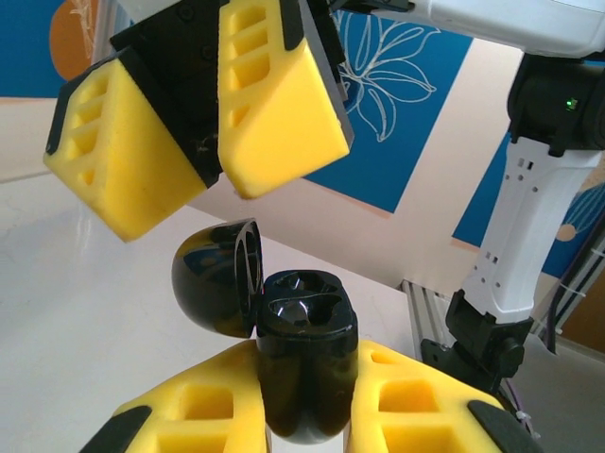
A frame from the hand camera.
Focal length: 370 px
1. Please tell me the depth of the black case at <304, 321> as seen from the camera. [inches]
2.9 in
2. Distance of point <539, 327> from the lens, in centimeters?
74.0 cm
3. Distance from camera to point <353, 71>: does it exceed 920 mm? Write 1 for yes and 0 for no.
0
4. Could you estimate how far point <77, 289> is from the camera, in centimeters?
43.8 cm
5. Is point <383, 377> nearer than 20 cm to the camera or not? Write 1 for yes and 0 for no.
1
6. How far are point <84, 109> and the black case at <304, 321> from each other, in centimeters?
9.8 cm
